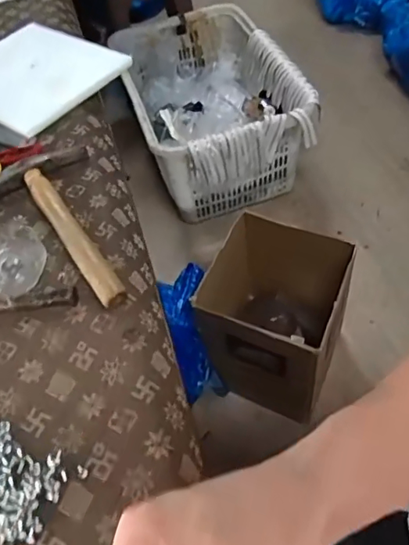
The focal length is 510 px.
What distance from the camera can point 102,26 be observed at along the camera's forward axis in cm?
172.2

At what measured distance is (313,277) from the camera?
111.1 cm

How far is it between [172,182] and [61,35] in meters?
0.643

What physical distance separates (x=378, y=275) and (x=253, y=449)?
1.767ft

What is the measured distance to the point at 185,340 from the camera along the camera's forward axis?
3.429 ft

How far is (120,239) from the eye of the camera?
557mm

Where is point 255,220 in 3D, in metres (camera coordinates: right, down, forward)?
(0.104, -0.115, 1.043)

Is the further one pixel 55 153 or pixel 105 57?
pixel 105 57

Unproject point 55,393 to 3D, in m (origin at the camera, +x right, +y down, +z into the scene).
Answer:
(-0.128, 0.100, 0.465)

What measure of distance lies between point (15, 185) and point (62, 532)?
0.373m

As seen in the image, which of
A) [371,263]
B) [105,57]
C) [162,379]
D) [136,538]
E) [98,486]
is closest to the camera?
[136,538]

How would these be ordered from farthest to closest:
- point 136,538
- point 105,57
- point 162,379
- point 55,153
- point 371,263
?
point 371,263 → point 105,57 → point 55,153 → point 162,379 → point 136,538

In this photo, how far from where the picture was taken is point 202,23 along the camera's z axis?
5.154 feet

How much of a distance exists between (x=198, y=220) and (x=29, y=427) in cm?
106.5

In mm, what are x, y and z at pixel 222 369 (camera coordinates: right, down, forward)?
(38, 191, 1116)

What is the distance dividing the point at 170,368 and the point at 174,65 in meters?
1.394

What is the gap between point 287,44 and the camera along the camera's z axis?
82.53 inches

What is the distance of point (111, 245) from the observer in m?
0.543

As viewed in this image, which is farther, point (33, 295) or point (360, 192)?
point (360, 192)

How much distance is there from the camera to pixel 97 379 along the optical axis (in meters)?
0.467

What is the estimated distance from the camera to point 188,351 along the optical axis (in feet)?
3.421

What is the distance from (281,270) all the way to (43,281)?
68.4 centimetres

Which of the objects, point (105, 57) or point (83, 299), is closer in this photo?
point (83, 299)
